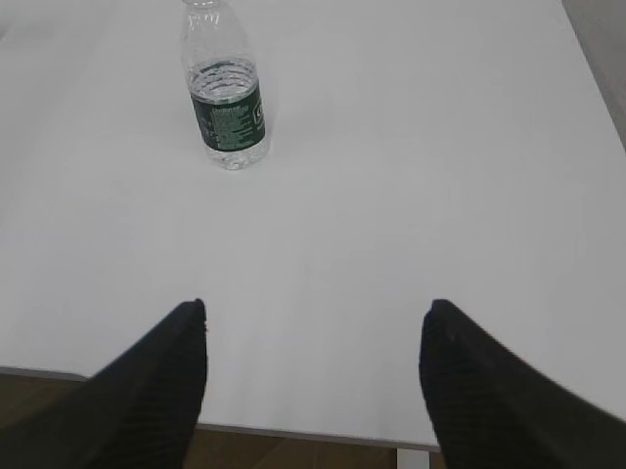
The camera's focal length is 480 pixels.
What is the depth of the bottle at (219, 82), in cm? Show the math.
Real size ≈ 5.6 cm
Opposite edges: (189, 89), (256, 74)
Size in pixels = √((256 - 189)² + (89 - 74)²) = 69 px
Depth = focal length · real size / size in pixels = 480 · 5.6 / 69 = 39.0 cm
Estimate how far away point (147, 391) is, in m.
0.081
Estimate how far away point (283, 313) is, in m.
0.365
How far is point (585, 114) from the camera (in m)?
0.493
